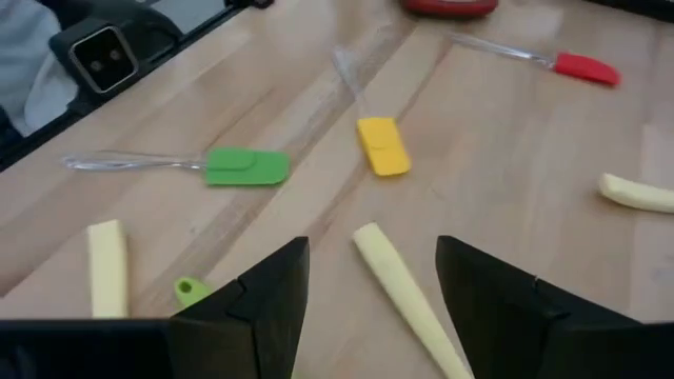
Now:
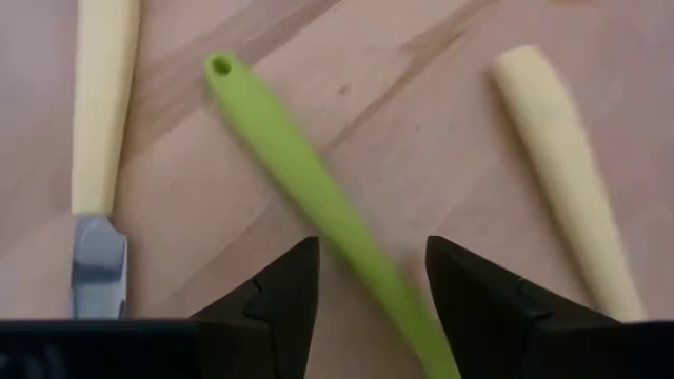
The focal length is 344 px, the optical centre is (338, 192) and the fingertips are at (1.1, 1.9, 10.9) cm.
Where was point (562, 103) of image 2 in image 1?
[396, 260]
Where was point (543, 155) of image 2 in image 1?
[392, 292]
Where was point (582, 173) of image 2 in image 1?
[416, 299]
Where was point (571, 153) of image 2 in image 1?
[406, 288]
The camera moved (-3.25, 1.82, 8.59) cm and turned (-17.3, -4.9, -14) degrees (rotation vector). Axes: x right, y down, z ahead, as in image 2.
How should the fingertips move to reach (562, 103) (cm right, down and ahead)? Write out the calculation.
Same point in image 1: (396, 260)
Lens distortion: small
Without the rotation = (396, 260) rotated by (17.3, 4.9, 14) degrees = (420, 172)
Shift in x = 420 − 562 = -142 px
Pixels from centre = 420 − 338 = 82 px
Depth = (focal length × move right − pixels from centre × move ahead) / shift = (344 × (-3.25) − 82 × 8.59) / (-142) = (-1118 − 704.38) / (-142) = -1822.38 / (-142) = 12.8 cm
Right of the camera = (x − centre x) × depth / focal length = (562 − 338) × 12.8 / 344 = 8.3 cm
Down from the camera = (y − centre y) × depth / focal length = (103 − 192) × 12.8 / 344 = -3.3 cm
Offset = (right, down, depth) − fingertips = (8.3, -3.3, 12.8) − (1.1, 1.9, 10.9) = (7.2, -5.2, 1.9) cm
Between the fingers? no
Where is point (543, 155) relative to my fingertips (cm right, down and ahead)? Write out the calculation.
Same point in image 1: (392, 292)
Lens distortion: small
Without the rotation = (392, 292) rotated by (17.3, 4.9, 14) degrees = (407, 200)
Shift in x = 407 − 543 = -136 px
Pixels from centre = 407 − 338 = 69 px
Depth = (focal length × move right − pixels from centre × move ahead) / shift = (344 × (-3.25) − 69 × 8.59) / (-136) = (-1118 − 592.71) / (-136) = -1710.71 / (-136) = 12.6 cm
Right of the camera = (x − centre x) × depth / focal length = (543 − 338) × 12.6 / 344 = 7.5 cm
Down from the camera = (y − centre y) × depth / focal length = (155 − 192) × 12.6 / 344 = -1.4 cm
Offset = (right, down, depth) − fingertips = (7.5, -1.4, 12.6) − (1.1, 1.9, 10.9) = (6.4, -3.3, 1.7) cm
Between the fingers? no
